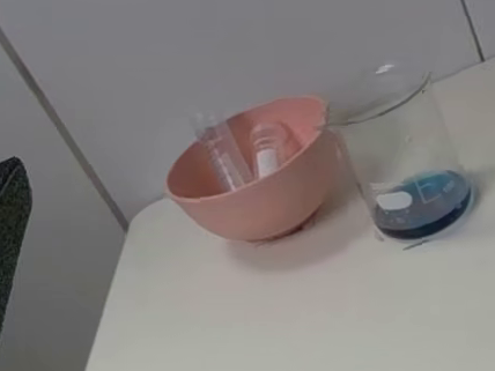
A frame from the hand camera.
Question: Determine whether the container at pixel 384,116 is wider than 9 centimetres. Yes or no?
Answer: no

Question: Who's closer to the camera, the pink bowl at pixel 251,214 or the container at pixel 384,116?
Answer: container

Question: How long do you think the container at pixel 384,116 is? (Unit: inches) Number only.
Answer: 5.0

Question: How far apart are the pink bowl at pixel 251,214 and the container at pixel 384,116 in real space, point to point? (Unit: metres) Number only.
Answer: 0.143

